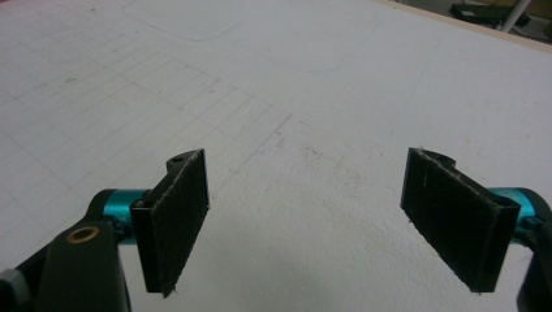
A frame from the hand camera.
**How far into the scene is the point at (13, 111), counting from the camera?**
around 223 millimeters

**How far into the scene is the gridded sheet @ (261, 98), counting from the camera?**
around 244 millimeters

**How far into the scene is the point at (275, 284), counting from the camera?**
around 148 millimeters

